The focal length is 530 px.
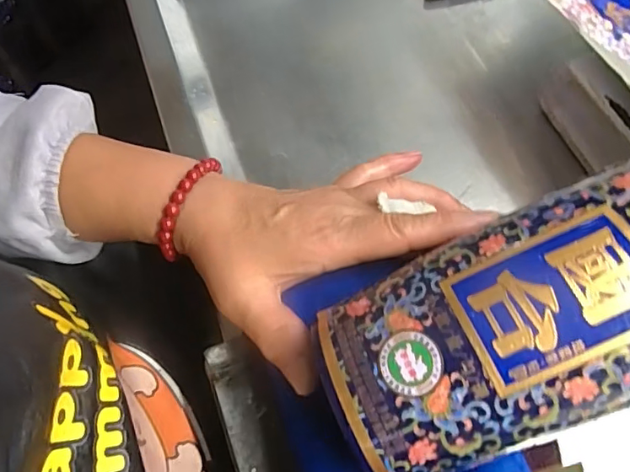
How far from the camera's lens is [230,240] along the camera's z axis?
263mm

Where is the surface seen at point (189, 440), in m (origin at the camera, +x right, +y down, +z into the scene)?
(-0.078, 0.123, 0.331)

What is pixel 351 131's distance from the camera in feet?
1.24

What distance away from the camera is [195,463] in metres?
0.32

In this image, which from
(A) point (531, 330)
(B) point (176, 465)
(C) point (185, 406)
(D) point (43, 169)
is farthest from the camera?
(C) point (185, 406)

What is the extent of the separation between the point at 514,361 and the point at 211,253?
0.477ft

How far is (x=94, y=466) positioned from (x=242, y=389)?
0.301ft

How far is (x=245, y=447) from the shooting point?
0.28 meters

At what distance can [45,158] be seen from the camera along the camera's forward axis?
280mm

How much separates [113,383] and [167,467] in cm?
9.6

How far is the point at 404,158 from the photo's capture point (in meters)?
0.32

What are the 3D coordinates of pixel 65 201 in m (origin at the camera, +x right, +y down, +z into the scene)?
(-0.142, -0.020, 0.290)

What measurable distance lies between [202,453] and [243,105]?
0.23 meters

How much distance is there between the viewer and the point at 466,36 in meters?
0.40

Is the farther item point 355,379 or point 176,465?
point 176,465

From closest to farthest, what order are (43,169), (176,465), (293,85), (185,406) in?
(43,169)
(176,465)
(185,406)
(293,85)

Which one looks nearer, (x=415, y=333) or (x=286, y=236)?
(x=415, y=333)

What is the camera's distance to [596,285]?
18.9 cm

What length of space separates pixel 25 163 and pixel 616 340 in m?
0.28

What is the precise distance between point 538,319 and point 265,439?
0.16 m

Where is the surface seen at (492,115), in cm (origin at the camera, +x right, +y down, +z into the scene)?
(12.9, -9.0, 38.6)

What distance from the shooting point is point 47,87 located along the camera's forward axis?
29.1 cm

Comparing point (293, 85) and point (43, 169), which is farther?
point (293, 85)
